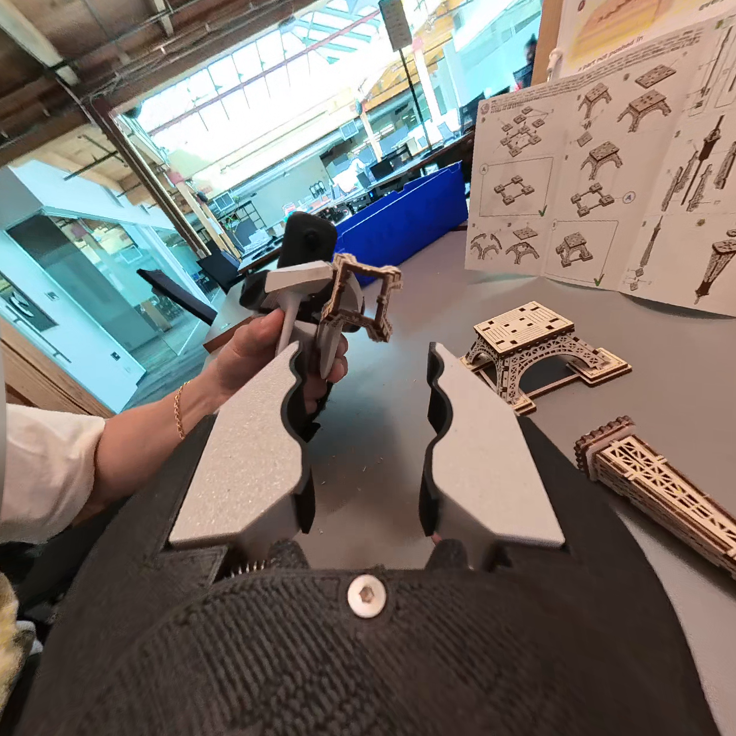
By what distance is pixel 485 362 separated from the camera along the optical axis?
0.834 feet

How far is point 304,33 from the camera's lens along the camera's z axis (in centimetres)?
478.5

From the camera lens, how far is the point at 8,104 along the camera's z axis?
3.52 meters

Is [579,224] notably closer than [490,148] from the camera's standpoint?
Yes

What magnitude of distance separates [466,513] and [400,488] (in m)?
0.14

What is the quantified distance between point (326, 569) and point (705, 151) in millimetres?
340

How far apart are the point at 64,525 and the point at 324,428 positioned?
0.30m

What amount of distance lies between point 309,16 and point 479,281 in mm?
6446

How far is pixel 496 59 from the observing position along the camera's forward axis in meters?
4.82

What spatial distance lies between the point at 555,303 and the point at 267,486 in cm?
29.9

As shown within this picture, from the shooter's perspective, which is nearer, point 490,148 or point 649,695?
point 649,695

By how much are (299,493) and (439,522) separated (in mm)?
32

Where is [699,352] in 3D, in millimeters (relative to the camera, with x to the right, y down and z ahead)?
(188, -8, 184)

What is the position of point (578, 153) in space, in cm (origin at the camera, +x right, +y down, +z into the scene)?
(17.9, -18.2, 27.8)

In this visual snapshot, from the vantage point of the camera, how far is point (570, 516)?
0.213ft

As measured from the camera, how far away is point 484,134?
1.096 feet

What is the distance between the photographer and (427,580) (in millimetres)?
51

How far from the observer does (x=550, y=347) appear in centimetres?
20.4

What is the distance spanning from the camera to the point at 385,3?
2629 millimetres

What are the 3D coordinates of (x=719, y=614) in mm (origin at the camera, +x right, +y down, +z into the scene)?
(115, 81, 105)

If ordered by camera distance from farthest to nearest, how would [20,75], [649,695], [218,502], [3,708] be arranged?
[20,75] > [3,708] > [218,502] > [649,695]

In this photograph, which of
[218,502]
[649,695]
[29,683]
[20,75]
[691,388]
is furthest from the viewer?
[20,75]

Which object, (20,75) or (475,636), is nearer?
(475,636)
